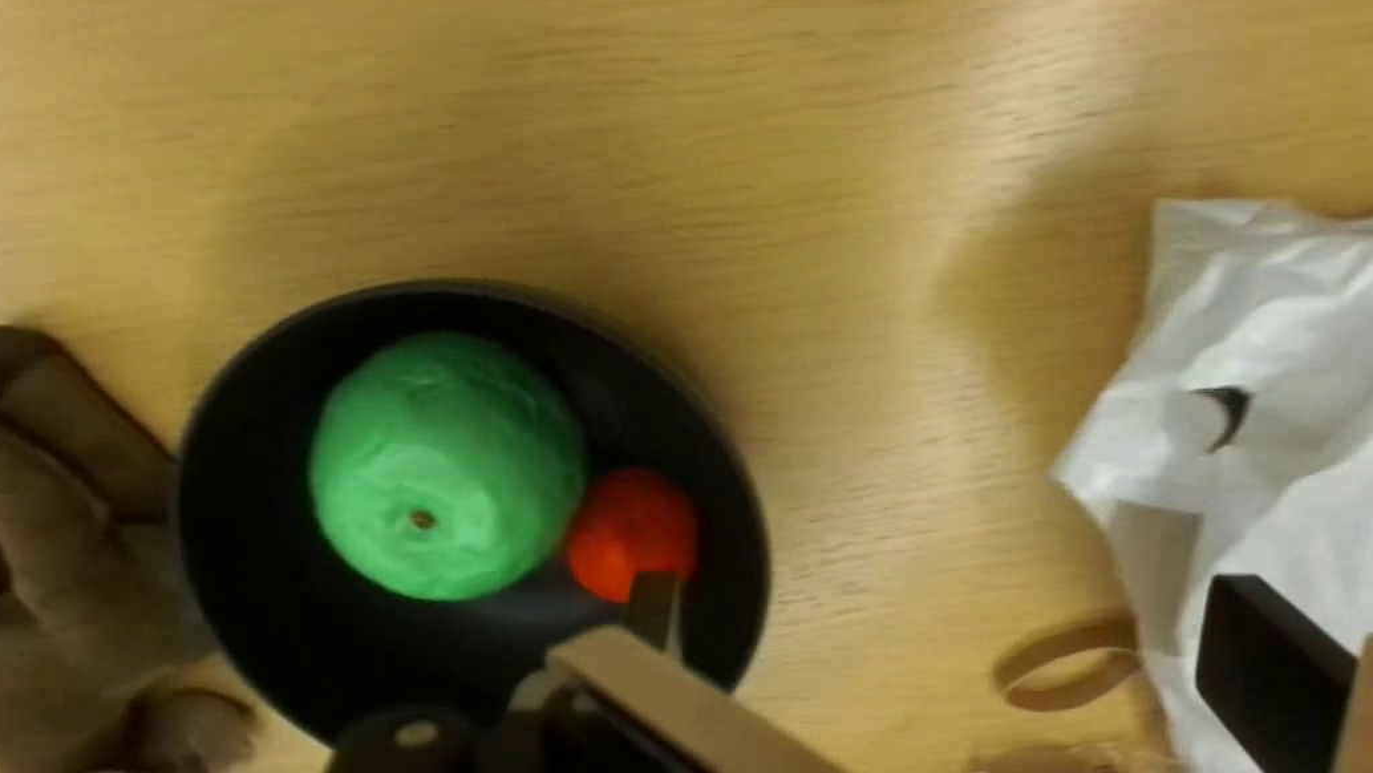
How far should the black bowl at (x=440, y=651) move left/right, up/down and forward/back, in the camera's frame, to reach where the smaller red ball at (x=635, y=523) is?
1. 8 centimetres to the left, 5 centimetres down, 5 centimetres back 2. 8 centimetres to the right, 5 centimetres up, 5 centimetres back 3. 8 centimetres to the left, 5 centimetres up, 5 centimetres back 4. 8 centimetres to the right, 5 centimetres down, 5 centimetres back
Answer:
2
Would you say the green round fruit at (x=440, y=477) is narrower than 3.3 centimetres?
1. No 2. Yes
Answer:
1
Relative to where the green round fruit at (x=440, y=477) is in the frame, is the black bowl at (x=440, y=651) up or down?
1. down 2. up
Answer:
1
pick left or right: which way must the green round fruit at (x=440, y=477) move to be horizontally centred in the image?
1. left 2. right
Answer:
2
